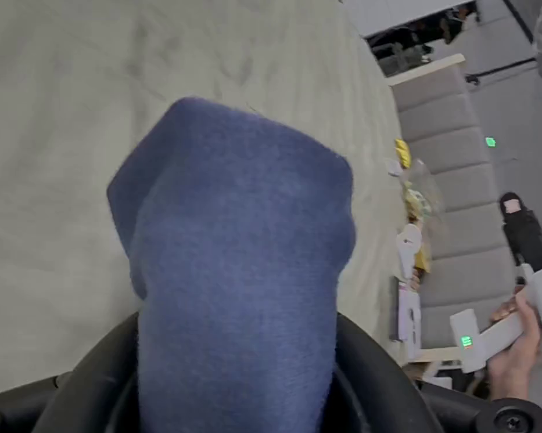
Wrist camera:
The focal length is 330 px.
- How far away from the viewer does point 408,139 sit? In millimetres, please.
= 1280
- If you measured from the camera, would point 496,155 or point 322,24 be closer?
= point 322,24
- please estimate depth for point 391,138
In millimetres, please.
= 1126
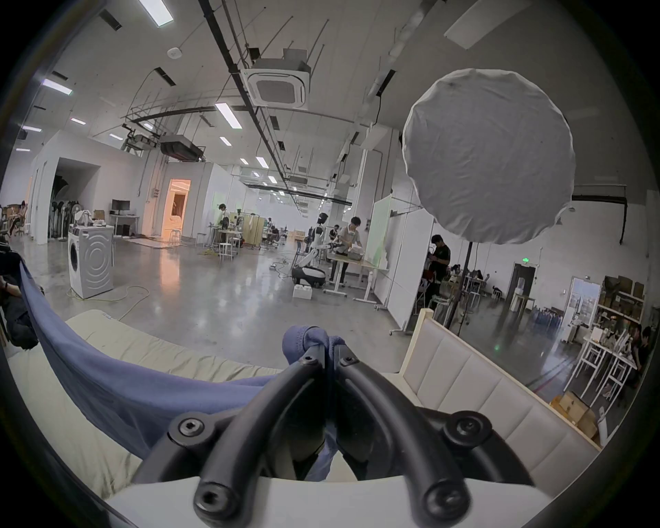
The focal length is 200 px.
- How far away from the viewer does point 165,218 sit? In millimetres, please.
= 5281
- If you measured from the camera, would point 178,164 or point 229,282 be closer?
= point 229,282
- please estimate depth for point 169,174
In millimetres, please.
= 5074
